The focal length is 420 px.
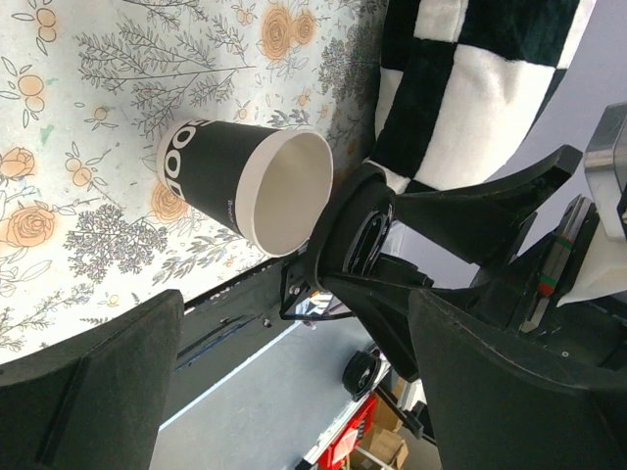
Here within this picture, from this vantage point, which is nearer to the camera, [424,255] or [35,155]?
[35,155]

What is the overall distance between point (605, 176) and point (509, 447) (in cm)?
10.7

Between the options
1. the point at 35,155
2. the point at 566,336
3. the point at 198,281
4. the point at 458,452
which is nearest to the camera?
the point at 458,452

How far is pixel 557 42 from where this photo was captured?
457 millimetres

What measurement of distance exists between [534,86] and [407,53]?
0.475 feet

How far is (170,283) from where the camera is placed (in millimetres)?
367

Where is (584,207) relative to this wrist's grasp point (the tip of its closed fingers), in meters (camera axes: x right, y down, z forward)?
(0.134, -0.034, 0.051)

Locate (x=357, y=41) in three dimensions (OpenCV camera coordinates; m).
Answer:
(0.050, -0.222, 0.484)

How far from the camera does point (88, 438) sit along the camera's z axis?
0.263ft

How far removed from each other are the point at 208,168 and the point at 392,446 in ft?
14.92

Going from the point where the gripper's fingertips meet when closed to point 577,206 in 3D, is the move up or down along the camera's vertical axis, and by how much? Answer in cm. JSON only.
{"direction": "up", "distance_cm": 3.4}

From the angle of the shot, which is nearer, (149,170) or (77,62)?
(77,62)

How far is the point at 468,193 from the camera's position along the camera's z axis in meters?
0.26

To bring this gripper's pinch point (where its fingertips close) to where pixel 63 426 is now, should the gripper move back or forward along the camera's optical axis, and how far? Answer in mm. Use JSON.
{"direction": "back", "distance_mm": 77}

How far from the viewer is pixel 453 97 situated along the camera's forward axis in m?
0.45

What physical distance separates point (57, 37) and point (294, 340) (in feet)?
1.55

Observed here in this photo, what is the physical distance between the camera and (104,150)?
27.5 centimetres

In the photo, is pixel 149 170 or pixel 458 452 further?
pixel 149 170

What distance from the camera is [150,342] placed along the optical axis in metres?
0.11

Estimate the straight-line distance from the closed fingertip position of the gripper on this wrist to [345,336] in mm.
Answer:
660

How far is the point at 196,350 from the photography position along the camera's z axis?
1.398 ft

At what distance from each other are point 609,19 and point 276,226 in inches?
23.63

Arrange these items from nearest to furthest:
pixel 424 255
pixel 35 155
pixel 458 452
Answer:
pixel 458 452
pixel 35 155
pixel 424 255

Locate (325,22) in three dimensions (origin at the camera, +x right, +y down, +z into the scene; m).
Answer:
(0.012, -0.214, 0.424)

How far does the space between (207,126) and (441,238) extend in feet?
0.60

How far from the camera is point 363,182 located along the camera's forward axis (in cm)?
25.0

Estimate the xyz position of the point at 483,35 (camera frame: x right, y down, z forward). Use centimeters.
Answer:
(16.8, -19.7, 41.9)
